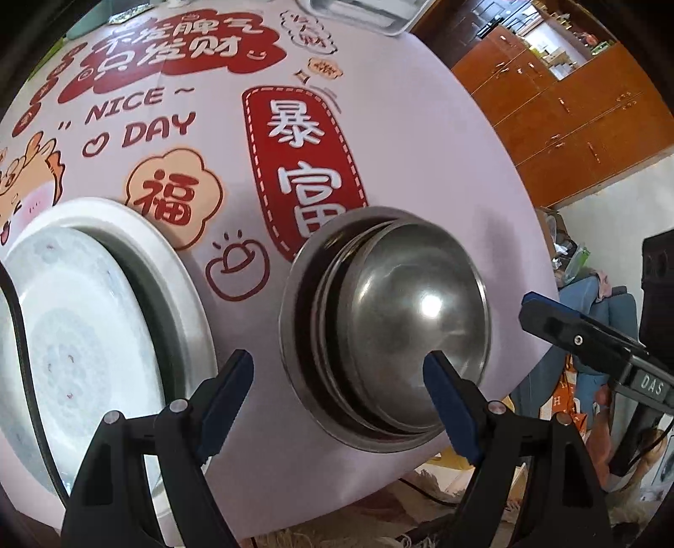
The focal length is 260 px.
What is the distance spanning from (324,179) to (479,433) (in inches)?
8.15

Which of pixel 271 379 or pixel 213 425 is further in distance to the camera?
pixel 271 379

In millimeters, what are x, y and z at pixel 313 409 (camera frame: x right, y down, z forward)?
(-10, 59, 114)

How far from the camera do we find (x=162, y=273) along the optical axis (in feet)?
0.418

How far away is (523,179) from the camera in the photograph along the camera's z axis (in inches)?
51.18

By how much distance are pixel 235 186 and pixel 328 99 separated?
16.4 cm

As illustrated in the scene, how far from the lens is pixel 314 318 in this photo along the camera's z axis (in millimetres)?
118

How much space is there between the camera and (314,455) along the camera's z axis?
0.154 metres

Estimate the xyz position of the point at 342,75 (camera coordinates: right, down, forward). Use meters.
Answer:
(0.010, -0.280, 0.262)

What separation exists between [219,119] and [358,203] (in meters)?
0.151

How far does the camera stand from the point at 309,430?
158mm

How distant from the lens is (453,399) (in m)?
0.079

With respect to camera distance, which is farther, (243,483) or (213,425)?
(243,483)

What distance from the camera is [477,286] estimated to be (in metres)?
0.150

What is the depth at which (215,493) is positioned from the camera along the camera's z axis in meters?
0.120

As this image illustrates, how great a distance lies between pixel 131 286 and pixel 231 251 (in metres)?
0.074

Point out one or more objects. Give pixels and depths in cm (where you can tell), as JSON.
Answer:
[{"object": "pink printed table", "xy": [421, 148], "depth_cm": 27.8}, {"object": "white tray", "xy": [362, 12]}]

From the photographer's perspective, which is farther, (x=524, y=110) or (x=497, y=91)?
(x=497, y=91)
